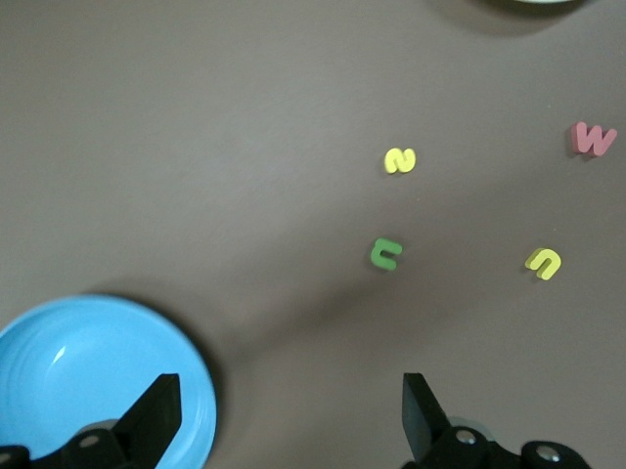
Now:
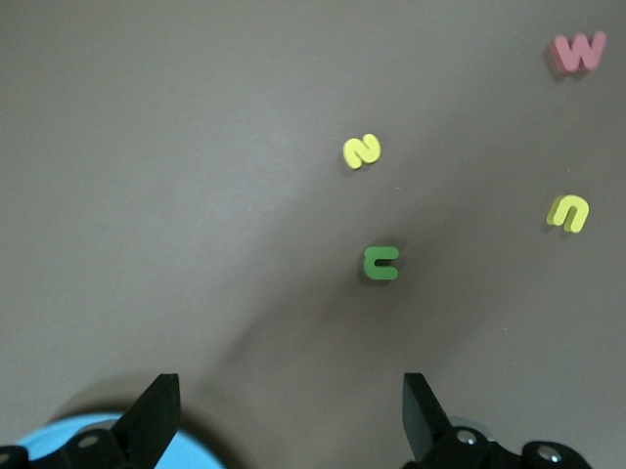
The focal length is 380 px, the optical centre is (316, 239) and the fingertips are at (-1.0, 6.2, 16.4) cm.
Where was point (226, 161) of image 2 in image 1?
[289, 133]
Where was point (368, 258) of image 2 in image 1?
[376, 247]
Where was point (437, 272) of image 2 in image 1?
[427, 276]
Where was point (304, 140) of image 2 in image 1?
[357, 136]
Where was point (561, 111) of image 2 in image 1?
[564, 181]
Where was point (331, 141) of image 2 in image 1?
[378, 144]
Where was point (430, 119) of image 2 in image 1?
[461, 153]
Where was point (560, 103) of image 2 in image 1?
[566, 174]
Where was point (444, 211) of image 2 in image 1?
[448, 229]
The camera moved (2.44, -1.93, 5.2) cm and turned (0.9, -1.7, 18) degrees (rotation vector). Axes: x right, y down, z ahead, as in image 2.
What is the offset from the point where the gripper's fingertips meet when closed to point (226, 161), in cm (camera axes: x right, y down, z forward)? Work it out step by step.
Match in image 1: (289, 133)
Lens distortion: small
Corrected for the turn = (289, 133) rotated by (-0.9, 1.7, -18) degrees = (270, 151)
Shift in x = 270 - 226 = 44 px
Pixels from centre = 270 - 316 = -46 px
Depth = (focal length · move right - pixels from centre · move ahead) / shift = (380 · 2.44 - (-46) · 5.2) / 44 = (927.2 - (-239.2)) / 44 = 1166.4 / 44 = 26.5 cm
Right of the camera = (x - centre x) · depth / focal length = (226 - 316) · 26.5 / 380 = -6.3 cm
Down from the camera = (y - centre y) · depth / focal length = (161 - 239) · 26.5 / 380 = -5.4 cm
Offset = (right, down, depth) - fingertips = (-6.3, -5.4, 26.5) - (-1.0, 6.2, 16.4) = (-5.3, -11.6, 10.1) cm
Between the fingers? no
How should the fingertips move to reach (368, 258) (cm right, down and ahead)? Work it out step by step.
Match in image 1: (376, 247)
Lens distortion: small
Corrected for the turn = (376, 247) rotated by (-0.9, 1.7, -18) degrees = (388, 232)
Shift in y = 232 - 258 = -26 px
Pixels from centre = 232 - 239 = -7 px
Depth = (focal length · move down - pixels from centre · move ahead) / shift = (380 · (-1.93) - (-7) · 5.2) / (-26) = (-733.4 - (-36.4)) / (-26) = -697 / (-26) = 26.8 cm
Right of the camera = (x - centre x) · depth / focal length = (368 - 316) · 26.8 / 380 = 3.7 cm
Down from the camera = (y - centre y) · depth / focal length = (258 - 239) · 26.8 / 380 = 1.3 cm
Offset = (right, down, depth) - fingertips = (3.7, 1.3, 26.8) - (-1.0, 6.2, 16.4) = (4.7, -4.9, 10.4) cm
Between the fingers? no
